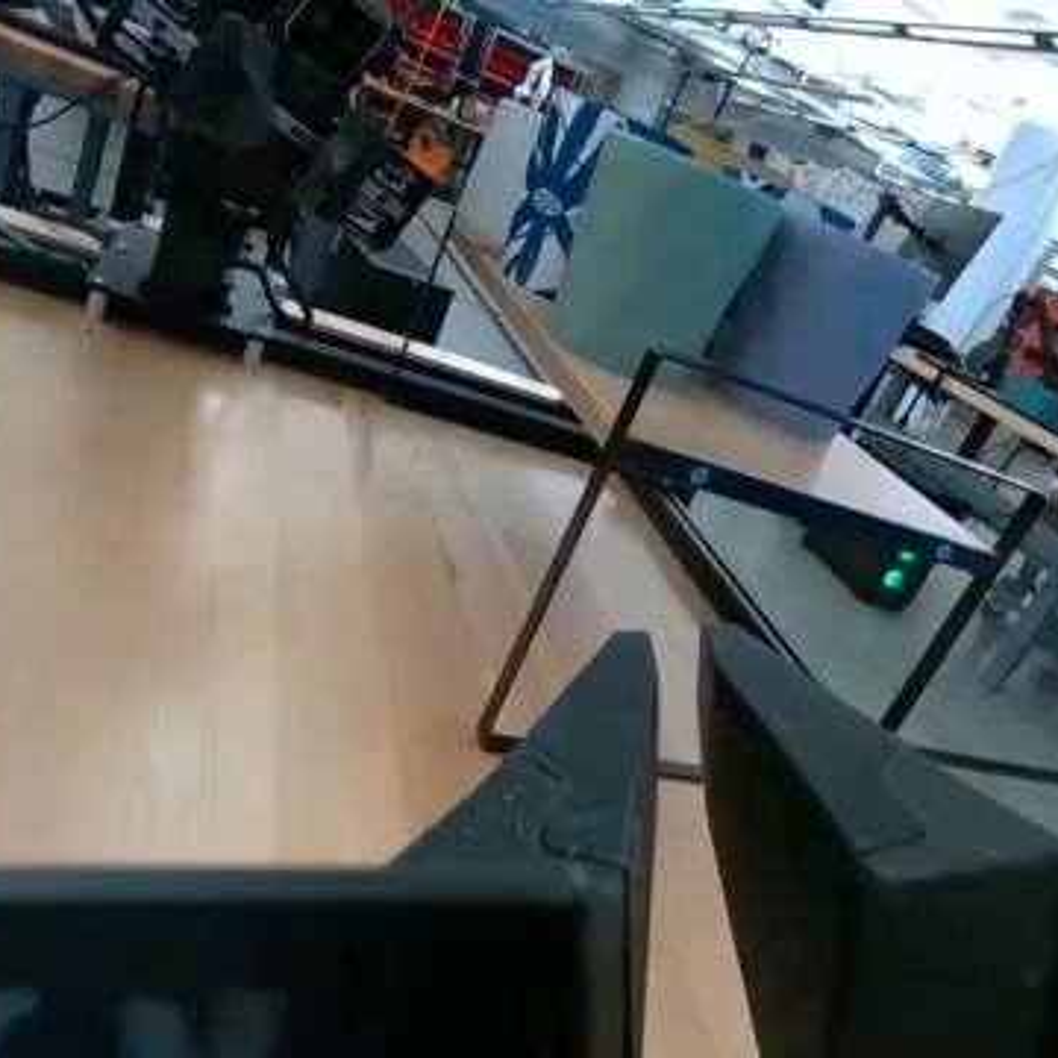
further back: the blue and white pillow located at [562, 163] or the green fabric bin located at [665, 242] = The blue and white pillow
